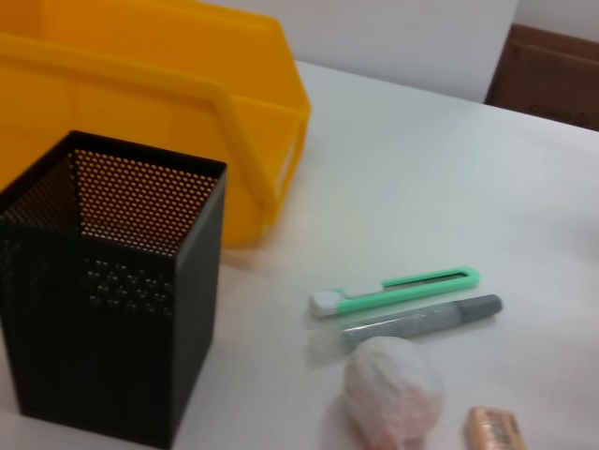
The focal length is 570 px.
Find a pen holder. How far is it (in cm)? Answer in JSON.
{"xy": [113, 310], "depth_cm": 20.9}
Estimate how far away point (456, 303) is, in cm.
34.9
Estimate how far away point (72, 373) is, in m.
0.23
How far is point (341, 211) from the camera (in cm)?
43.7
